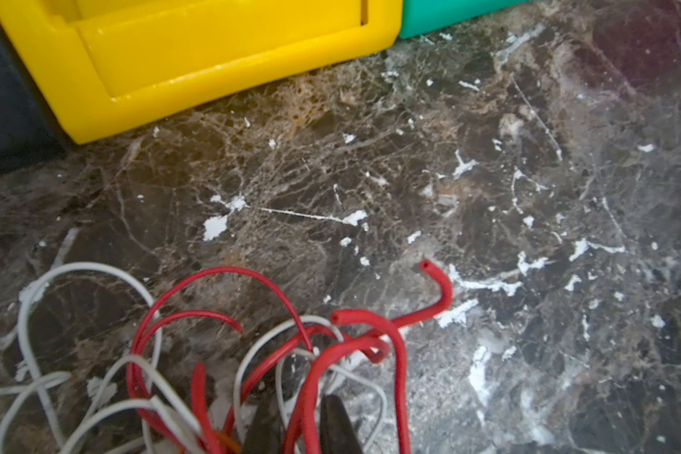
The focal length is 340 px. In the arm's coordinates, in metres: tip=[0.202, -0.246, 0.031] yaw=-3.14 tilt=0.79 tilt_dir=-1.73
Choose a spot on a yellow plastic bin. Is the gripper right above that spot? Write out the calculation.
Yellow plastic bin: pixel (153, 18)
Spot straight below the gripper: (298, 416)
Gap right in the picture ≈ -0.046 m
Gap up in the picture ≈ 0.100 m
Picture right, in the arm's axes = (cos(yaw), sin(yaw)) = (cos(-3.14), sin(-3.14)) = (-1.000, -0.002)
Picture up, in the arm's axes = (-sin(yaw), cos(yaw)) = (0.002, -1.000)
Move = gap right × picture right + gap up × picture up = -0.046 × (-1.000, -0.002) + 0.100 × (0.002, -1.000) = (0.046, -0.100) m
Goal = tip + move = (0.202, -0.246) + (0.046, -0.100) = (0.248, -0.346) m
Distance to move = √(0.046² + (-0.100)²) = 0.110 m
Lined up (within 0.02 m)? 0.110 ≥ 0.02, so no
